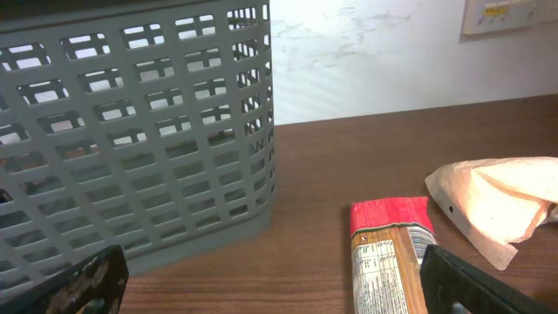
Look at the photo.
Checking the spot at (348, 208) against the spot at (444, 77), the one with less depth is the spot at (348, 208).
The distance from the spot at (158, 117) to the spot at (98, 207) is 10.0 cm.
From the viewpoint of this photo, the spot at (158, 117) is 22.0 cm away.
